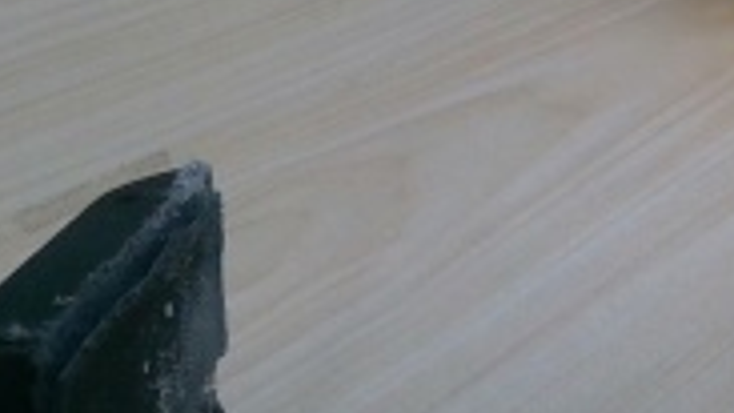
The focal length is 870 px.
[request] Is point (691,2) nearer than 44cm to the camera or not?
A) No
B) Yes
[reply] B)
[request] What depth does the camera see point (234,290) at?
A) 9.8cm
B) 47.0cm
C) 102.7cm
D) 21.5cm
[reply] D)
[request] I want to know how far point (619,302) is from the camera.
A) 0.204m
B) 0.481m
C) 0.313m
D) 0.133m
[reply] A)
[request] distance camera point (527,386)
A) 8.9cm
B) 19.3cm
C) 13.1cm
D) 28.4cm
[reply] B)
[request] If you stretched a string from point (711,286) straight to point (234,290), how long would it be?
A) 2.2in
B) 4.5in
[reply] B)
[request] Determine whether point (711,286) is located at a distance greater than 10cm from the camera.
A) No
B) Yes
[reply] B)
